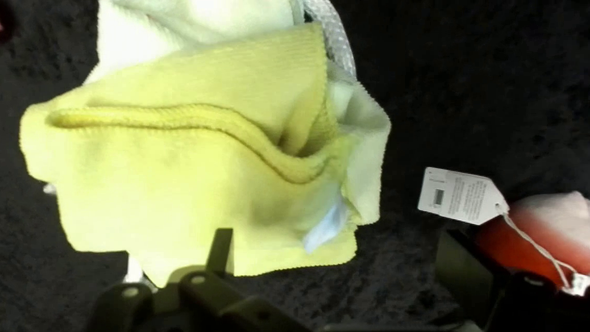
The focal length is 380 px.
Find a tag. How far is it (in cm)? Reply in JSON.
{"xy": [461, 195], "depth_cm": 25.5}
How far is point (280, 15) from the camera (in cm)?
20.0
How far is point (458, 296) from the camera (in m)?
0.143
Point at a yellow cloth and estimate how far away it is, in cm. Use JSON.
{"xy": [181, 181], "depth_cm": 16.8}
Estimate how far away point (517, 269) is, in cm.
22.7
